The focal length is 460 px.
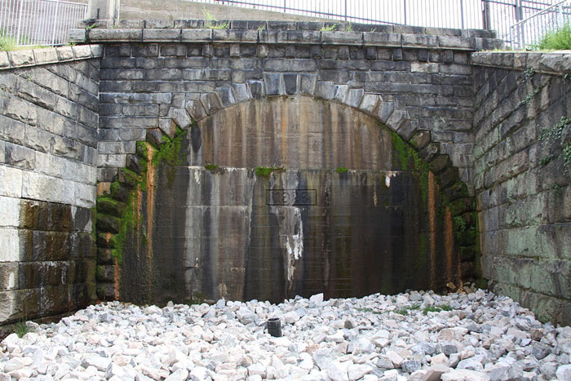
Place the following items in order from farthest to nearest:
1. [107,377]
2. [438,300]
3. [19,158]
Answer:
[438,300] → [19,158] → [107,377]

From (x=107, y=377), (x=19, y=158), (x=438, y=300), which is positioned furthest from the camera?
(x=438, y=300)

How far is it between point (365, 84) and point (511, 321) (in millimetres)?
4443

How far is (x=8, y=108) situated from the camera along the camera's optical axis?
5727 millimetres

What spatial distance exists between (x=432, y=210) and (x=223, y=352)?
4.62m

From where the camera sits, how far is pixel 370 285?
7.66 m

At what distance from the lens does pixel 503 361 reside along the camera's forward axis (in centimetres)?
412

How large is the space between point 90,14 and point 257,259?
5.17 metres

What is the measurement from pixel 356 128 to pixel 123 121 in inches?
157

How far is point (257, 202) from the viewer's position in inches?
302

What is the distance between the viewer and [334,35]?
25.8 feet

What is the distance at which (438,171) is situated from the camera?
7.88 metres

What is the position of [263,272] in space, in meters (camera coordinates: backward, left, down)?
(-7.57, 0.37, 1.36)

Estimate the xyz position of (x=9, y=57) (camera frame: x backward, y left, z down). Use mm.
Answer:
(-5781, 3505, -1688)

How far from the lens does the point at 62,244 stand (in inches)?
259

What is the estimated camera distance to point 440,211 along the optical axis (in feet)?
25.7

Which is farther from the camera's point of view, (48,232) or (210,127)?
(210,127)

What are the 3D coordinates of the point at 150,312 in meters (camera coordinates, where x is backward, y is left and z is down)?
(-6.91, 2.05, 1.86)

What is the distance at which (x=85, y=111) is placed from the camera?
24.1 ft

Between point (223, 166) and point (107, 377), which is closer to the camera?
point (107, 377)

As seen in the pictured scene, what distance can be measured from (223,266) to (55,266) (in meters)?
2.50

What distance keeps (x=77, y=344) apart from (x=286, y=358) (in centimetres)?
251

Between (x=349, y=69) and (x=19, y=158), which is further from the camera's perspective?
(x=349, y=69)
